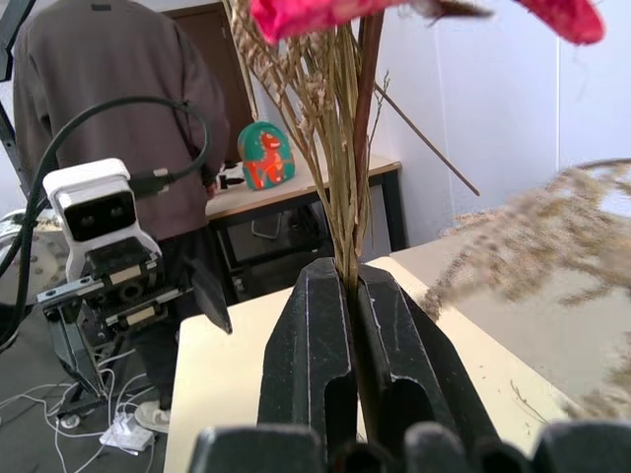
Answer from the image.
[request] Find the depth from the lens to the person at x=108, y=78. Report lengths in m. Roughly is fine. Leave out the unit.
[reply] 1.00
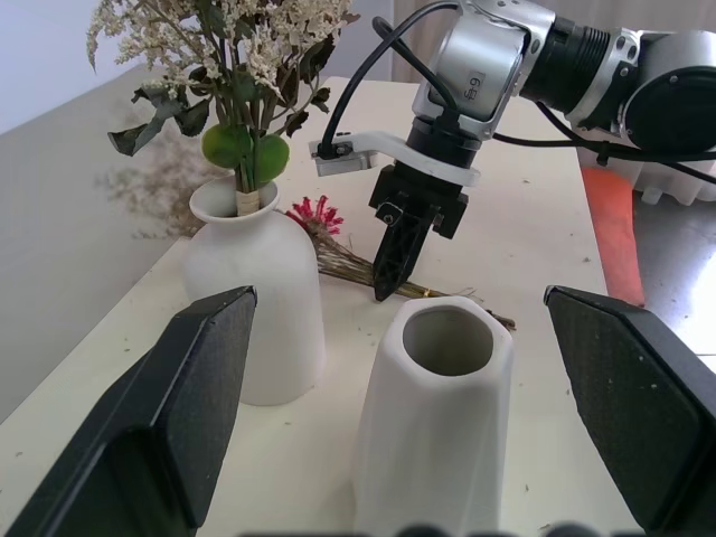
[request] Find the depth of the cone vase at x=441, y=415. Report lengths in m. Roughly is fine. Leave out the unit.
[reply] 0.14
